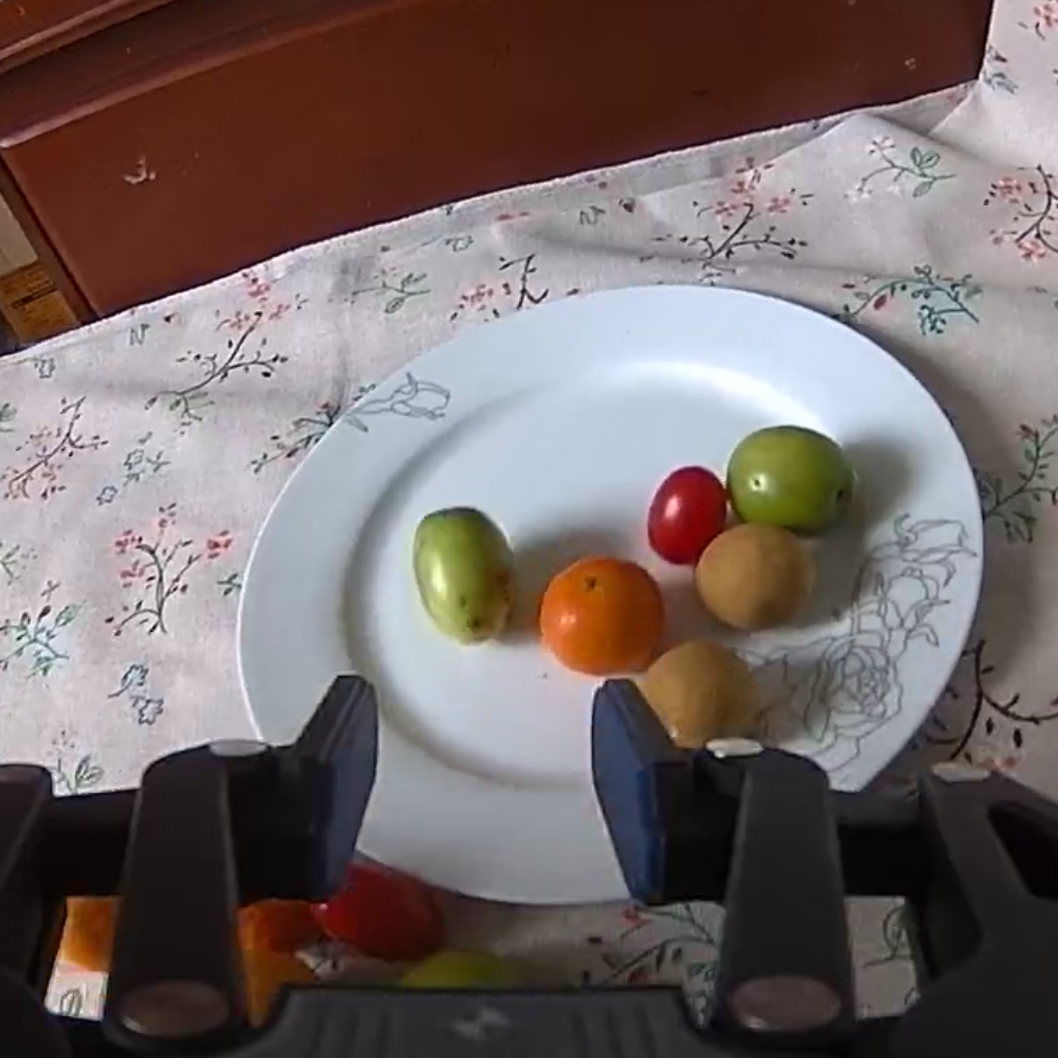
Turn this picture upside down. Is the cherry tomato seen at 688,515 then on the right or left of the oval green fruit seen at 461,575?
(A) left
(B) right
A
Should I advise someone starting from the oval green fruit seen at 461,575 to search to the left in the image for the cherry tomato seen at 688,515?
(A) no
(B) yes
A
